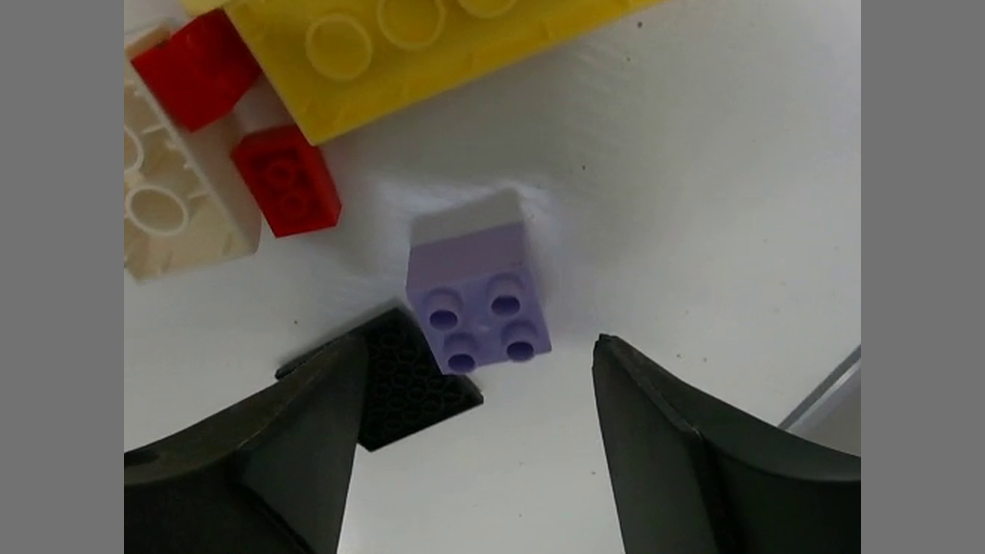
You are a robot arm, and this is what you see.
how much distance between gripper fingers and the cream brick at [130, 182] 3 inches
